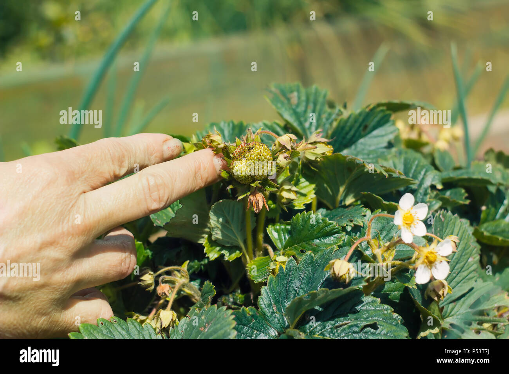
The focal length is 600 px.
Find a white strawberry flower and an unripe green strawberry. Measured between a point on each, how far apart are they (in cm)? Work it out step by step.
White strawberry flower: pixel (410, 218), depth ≈ 30.2 cm
Unripe green strawberry: pixel (251, 162), depth ≈ 30.3 cm
Offset in the image plane ≈ 8.4 cm
Depth offset = 30.3 - 30.2 = 0.1 cm
Total distance = √(offset in the image plane² + depth offset²) = √(8.4² + 0.1²) = 8.4 cm
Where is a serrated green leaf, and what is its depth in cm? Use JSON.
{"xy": [351, 180], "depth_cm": 35.8}
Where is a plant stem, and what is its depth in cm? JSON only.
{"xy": [248, 234], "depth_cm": 32.9}
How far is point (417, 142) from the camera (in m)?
0.48
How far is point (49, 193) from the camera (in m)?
0.30
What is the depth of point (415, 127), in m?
0.49
